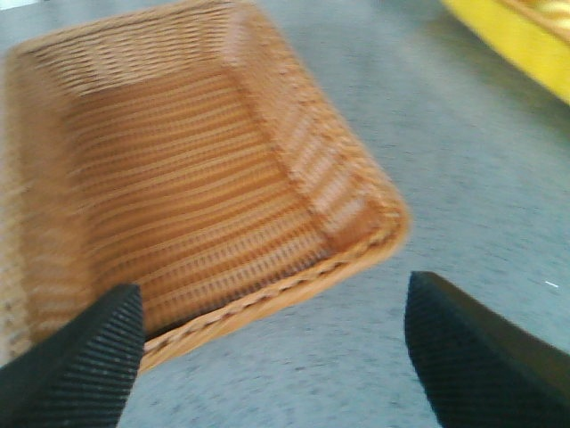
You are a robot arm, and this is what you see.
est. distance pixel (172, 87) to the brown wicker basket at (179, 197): 139 mm.
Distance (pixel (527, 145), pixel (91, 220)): 380 mm.
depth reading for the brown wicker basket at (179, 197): 356 mm.
